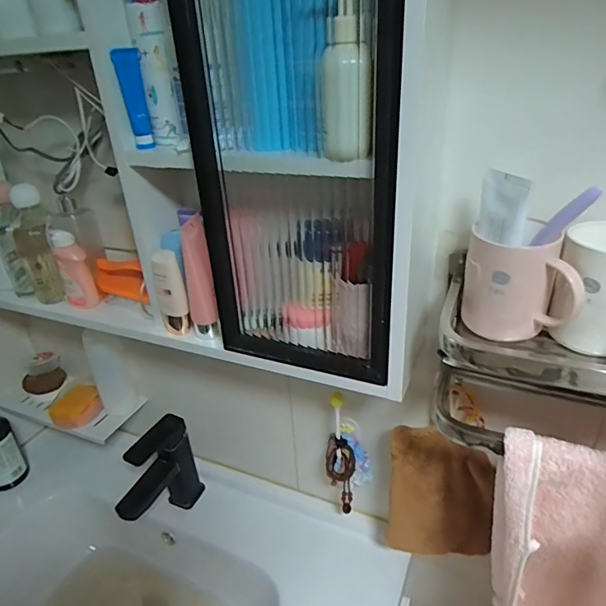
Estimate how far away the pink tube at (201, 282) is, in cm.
55.9
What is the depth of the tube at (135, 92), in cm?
50.4
